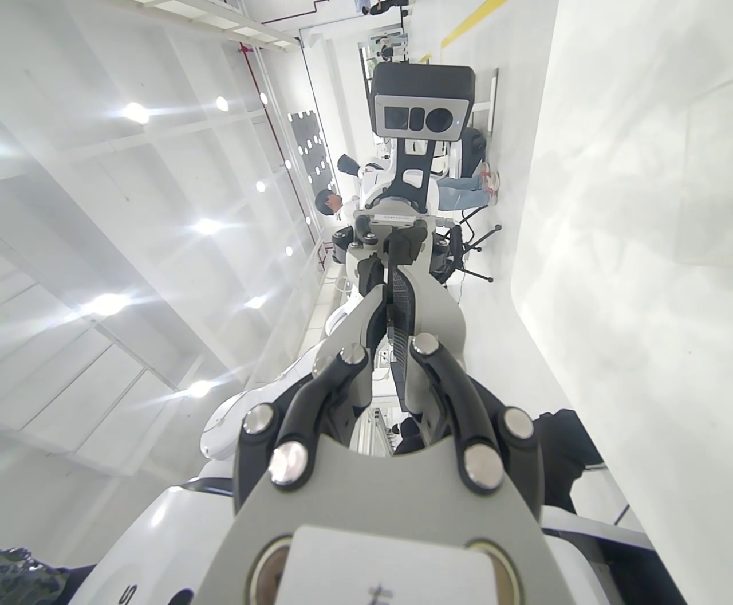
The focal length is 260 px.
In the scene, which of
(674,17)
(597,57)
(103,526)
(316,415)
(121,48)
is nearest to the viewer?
(316,415)

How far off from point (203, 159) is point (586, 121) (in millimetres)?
5654

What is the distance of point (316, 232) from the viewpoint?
289.31 inches

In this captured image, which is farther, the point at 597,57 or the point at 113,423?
the point at 113,423

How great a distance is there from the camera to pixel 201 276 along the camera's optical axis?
4172mm

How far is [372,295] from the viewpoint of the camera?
4.52 inches

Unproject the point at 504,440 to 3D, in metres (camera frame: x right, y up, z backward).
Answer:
(0.029, -0.040, -0.064)

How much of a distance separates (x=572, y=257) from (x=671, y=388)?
0.157 metres

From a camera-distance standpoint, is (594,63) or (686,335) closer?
(686,335)

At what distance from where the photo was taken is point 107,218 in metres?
3.152

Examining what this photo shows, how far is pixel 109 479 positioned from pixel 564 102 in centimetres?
507.3

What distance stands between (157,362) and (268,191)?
3893 millimetres

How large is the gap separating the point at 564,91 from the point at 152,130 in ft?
17.324

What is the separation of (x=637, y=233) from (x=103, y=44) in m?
5.665

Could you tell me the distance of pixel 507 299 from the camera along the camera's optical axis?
7.732ft

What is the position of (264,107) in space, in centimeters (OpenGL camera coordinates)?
(-287.2, 403.2, -588.5)

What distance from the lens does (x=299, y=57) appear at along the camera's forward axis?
5746 millimetres

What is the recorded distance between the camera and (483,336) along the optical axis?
10.613 feet

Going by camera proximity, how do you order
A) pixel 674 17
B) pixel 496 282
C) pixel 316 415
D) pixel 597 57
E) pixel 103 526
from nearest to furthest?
pixel 316 415
pixel 674 17
pixel 597 57
pixel 496 282
pixel 103 526

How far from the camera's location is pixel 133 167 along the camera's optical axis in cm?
345.9

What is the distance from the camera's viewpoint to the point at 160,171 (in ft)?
12.349

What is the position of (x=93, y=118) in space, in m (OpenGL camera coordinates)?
(-3.604, 2.005, -3.095)

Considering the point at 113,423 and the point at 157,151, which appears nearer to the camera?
the point at 113,423
